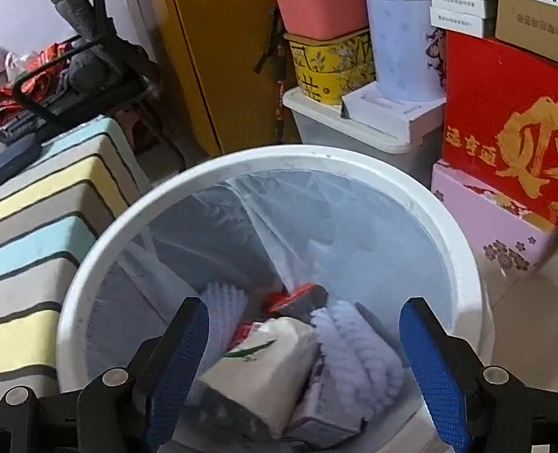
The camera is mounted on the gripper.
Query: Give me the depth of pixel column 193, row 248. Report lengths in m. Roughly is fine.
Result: I'd say 0.29 m.
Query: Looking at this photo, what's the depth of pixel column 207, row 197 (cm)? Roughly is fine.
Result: Estimated at 27 cm.
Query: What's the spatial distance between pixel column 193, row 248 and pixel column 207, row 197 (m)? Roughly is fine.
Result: 0.05 m or so.
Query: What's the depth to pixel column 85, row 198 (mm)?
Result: Estimated at 310 mm.
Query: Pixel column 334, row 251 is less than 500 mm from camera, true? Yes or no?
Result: Yes.
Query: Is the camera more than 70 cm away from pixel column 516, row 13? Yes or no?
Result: No.
